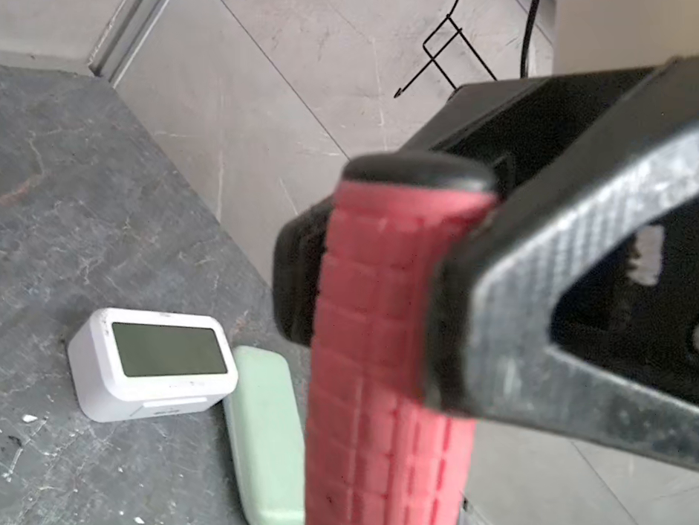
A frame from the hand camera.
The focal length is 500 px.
Question: Is the surface at <218, 103> more than 1.6 metres from where the picture was taken?
Options: Yes | No
Answer: No

Question: In three-dimensional space, how far apart are the surface at <146, 137> and the surface at <76, 261>?
Options: 0.281 metres | 0.148 metres | 0.078 metres | 0.041 metres
Answer: 0.281 metres

Question: Is the surface at <41, 138> more than 0.2 metres from where the picture was taken?
Options: No | Yes
Answer: Yes

Question: I wonder if the surface at <106, 38> is further away from the camera than the surface at <451, 429>.
Options: Yes | No
Answer: Yes

Question: Between the surface at <76, 261> and the surface at <165, 265>, which is nearer the lens?
Options: the surface at <76, 261> | the surface at <165, 265>
Answer: the surface at <76, 261>

